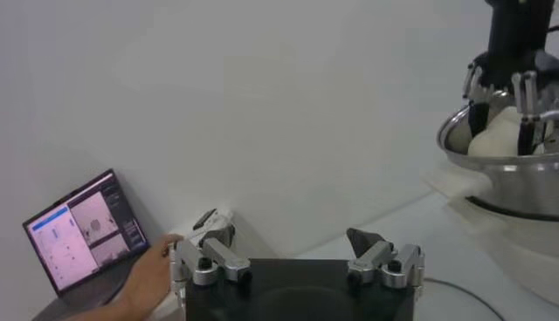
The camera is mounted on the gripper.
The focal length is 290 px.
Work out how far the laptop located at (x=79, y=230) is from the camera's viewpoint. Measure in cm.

The laptop located at (x=79, y=230) sits about 81.9 cm away.

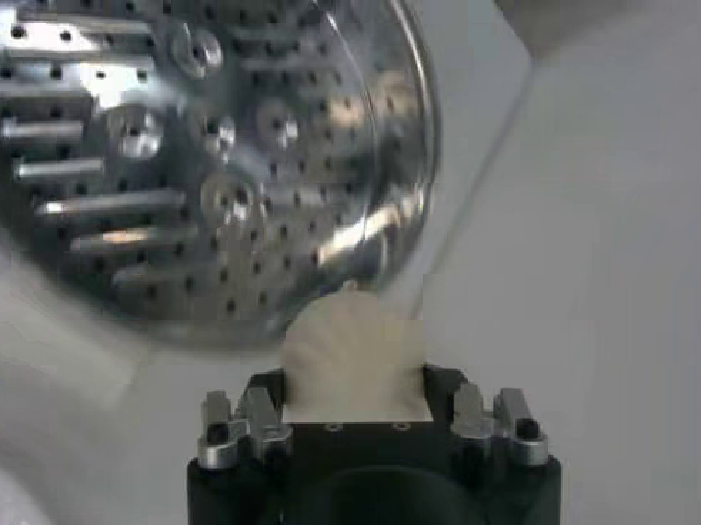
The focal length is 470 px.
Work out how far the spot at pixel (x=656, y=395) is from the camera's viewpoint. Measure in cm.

The spot at pixel (x=656, y=395) sits about 32.6 cm away.

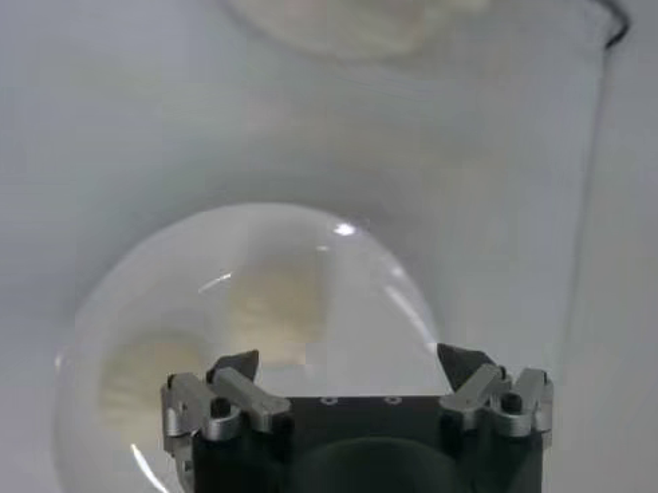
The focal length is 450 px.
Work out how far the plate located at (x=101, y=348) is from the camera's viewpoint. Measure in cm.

The plate located at (x=101, y=348) sits about 33.6 cm away.

